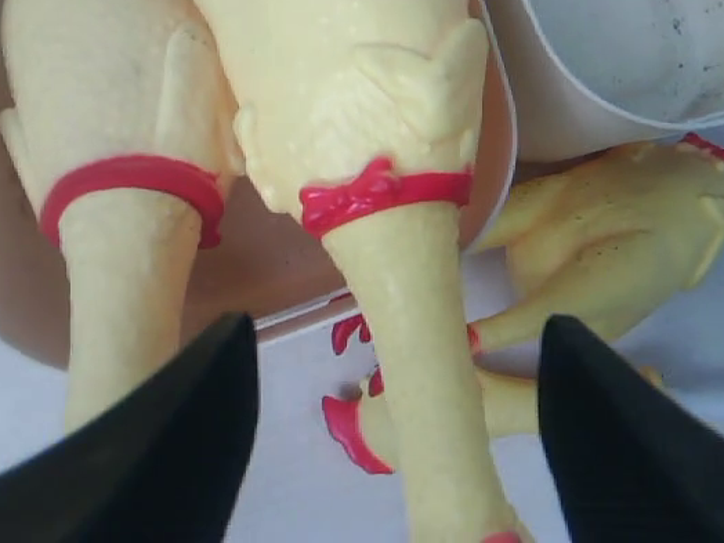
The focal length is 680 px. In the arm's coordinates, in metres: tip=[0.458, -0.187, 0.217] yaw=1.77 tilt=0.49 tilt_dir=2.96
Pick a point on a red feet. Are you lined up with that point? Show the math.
Red feet: pixel (339, 412)
Where the gripper would land: (340, 309)
Offset right in the picture ≈ 0.014 m
Offset up in the picture ≈ -0.061 m
Picture right, in the arm's axes = (cos(yaw), sin(yaw)) = (cos(1.77), sin(1.77)) = (-0.198, 0.980)
Picture up, in the arm's axes = (-sin(yaw), cos(yaw)) = (-0.980, -0.198)
Move = offset right · picture right + offset up · picture up = 0.014 · (-0.198, 0.980) + (-0.061) · (-0.980, -0.198) = (0.057, 0.026) m
New position = tip + move = (0.458, -0.187) + (0.057, 0.026) = (0.515, -0.161) m
Distance to move = √(0.057² + 0.026²) = 0.063 m
Lined up (within 0.02 m)? 0.063 ≥ 0.02, so no
